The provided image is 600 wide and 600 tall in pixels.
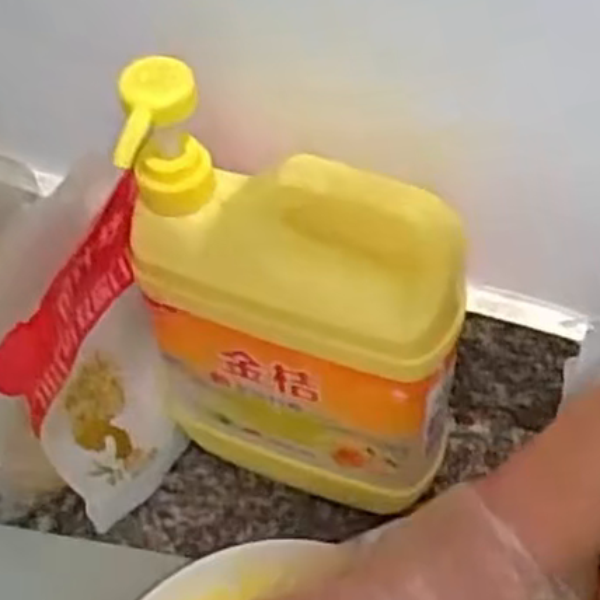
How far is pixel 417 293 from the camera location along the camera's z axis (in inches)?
15.82

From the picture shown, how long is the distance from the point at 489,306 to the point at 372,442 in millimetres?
93

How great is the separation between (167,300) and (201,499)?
15.6 centimetres

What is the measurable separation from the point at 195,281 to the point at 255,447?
13.1 centimetres

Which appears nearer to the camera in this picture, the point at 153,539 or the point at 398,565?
the point at 398,565

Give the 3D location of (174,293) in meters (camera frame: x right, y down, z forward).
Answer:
(-0.055, -0.003, 0.451)

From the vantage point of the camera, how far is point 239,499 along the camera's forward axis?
0.57 m

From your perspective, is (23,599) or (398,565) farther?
(23,599)

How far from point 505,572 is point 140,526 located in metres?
0.24

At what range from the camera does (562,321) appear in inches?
19.67

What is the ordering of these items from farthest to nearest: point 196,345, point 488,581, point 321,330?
1. point 196,345
2. point 321,330
3. point 488,581

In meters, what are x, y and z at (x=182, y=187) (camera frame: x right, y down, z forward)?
(-0.047, -0.046, 0.418)

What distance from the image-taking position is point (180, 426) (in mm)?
551

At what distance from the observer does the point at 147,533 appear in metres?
0.56

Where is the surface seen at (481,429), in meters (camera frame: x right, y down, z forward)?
(0.105, 0.075, 0.581)

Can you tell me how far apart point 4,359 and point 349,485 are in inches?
7.86

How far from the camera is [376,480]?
0.51 m

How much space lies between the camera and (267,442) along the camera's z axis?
20.69 inches

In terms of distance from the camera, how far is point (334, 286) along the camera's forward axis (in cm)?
41.4

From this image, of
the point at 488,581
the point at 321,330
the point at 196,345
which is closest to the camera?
the point at 488,581

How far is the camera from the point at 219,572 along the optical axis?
49.9 cm

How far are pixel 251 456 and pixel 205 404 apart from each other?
0.04m
